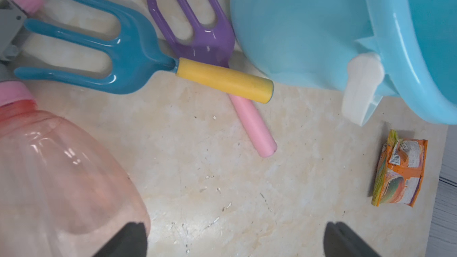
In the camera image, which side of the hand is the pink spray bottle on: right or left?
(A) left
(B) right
A
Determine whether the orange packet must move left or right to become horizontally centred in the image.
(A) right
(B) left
B
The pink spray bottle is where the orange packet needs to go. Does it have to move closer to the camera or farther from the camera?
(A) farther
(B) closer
B
